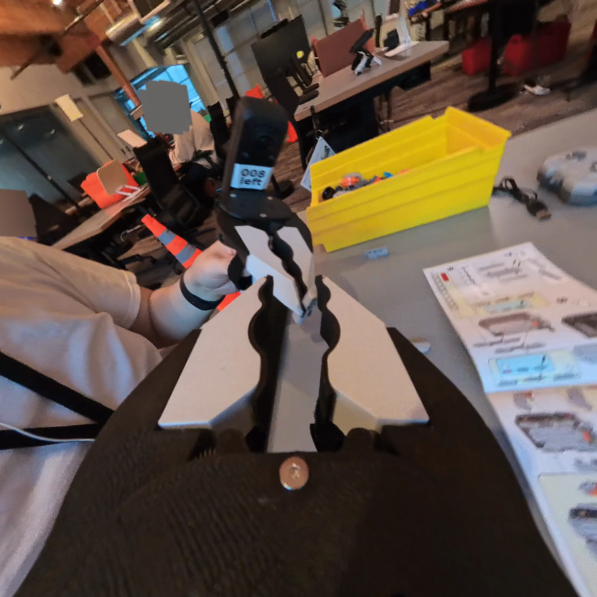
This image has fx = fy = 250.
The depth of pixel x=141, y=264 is 121.4 inches.
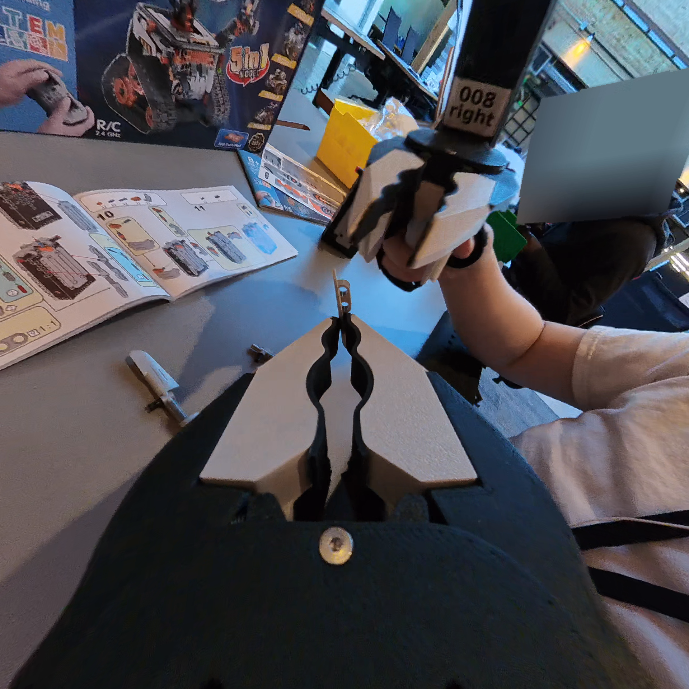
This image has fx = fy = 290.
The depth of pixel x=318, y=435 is 3.0 inches.
